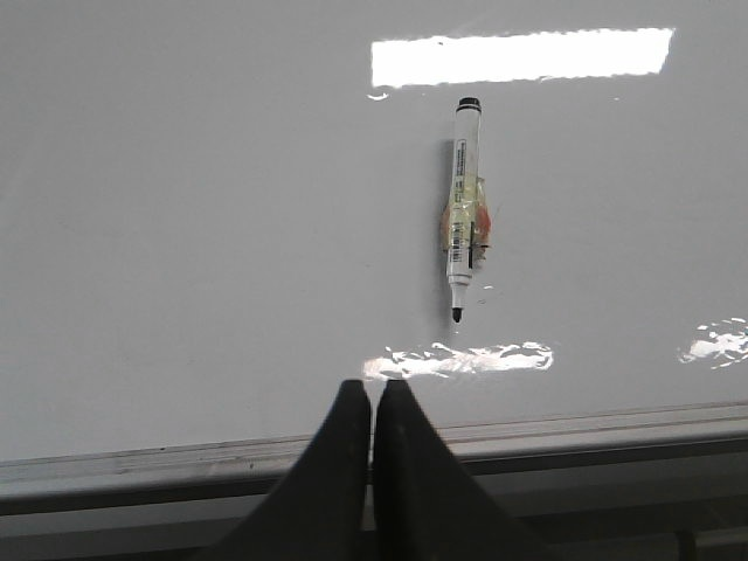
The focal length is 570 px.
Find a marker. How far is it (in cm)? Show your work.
Position in the image: (463, 193)
Endpoints: (454, 319), (470, 97)
Apparent size = √((470 − 454)² + (319 − 97)²) = 223 px
True size ≈ 13.4 cm
Depth = focal length × true size / apparent size = 570 × 13.4 / 223 = 34.3 cm
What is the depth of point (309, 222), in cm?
35.0
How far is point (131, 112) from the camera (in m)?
0.36
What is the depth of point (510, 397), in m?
0.33
